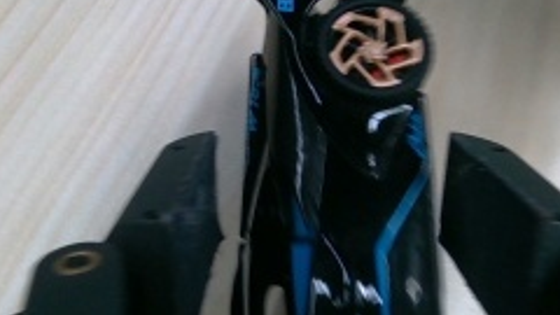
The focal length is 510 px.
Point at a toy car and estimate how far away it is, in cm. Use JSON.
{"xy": [337, 250], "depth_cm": 7.7}
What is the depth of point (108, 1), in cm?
17.4
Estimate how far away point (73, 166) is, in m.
0.154
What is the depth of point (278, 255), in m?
0.082
